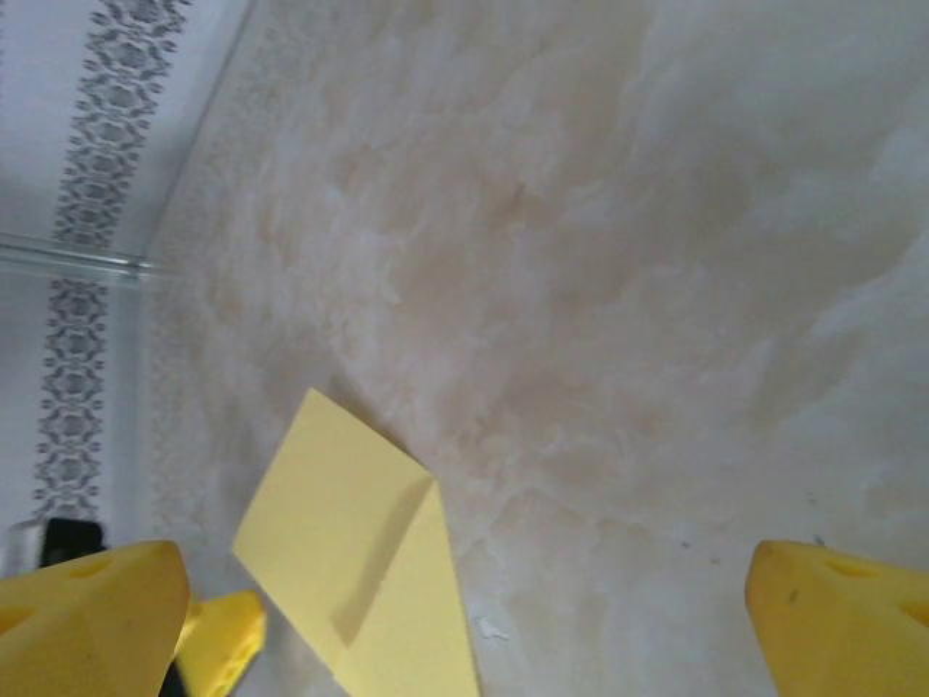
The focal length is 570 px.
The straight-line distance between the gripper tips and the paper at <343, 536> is 18 cm.
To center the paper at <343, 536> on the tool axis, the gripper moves 6 cm to the left and 11 cm down.
